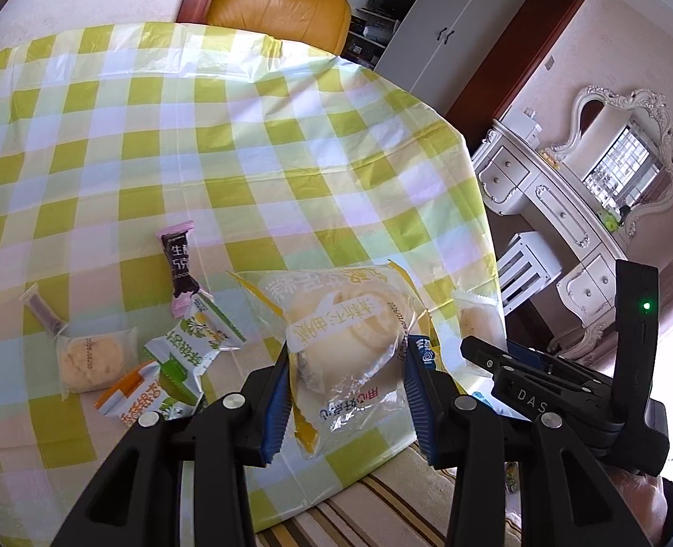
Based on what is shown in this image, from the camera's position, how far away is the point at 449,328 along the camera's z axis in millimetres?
349

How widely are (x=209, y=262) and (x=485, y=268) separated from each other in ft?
1.17

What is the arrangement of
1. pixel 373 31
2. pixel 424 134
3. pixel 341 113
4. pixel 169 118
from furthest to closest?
pixel 373 31 → pixel 341 113 → pixel 424 134 → pixel 169 118

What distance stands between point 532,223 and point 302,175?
1.59 meters

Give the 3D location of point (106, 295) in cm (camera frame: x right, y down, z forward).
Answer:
(-20.3, 1.9, 19.8)

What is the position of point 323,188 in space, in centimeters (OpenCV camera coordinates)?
(-1.9, -12.1, 40.4)

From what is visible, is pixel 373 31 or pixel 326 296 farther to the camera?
pixel 373 31

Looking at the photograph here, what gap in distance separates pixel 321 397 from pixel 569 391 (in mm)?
133

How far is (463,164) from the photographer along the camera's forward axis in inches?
15.22

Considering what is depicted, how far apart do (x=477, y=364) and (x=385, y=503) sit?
131 mm

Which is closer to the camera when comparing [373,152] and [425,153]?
[425,153]

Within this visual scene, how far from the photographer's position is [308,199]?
38.3cm

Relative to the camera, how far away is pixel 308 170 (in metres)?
0.41

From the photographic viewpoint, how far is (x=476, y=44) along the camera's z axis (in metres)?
1.26

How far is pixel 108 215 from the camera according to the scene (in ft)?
0.80

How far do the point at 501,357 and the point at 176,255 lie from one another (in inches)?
10.17

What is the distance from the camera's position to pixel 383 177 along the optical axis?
16.88 inches

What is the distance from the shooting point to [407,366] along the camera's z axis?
0.347ft

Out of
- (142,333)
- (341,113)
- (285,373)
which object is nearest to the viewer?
(285,373)

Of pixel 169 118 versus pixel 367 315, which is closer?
pixel 367 315

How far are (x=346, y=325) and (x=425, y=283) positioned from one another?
291 mm

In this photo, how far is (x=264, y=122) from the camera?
416 millimetres

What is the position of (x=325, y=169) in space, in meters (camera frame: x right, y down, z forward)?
(-0.018, -0.156, 0.421)
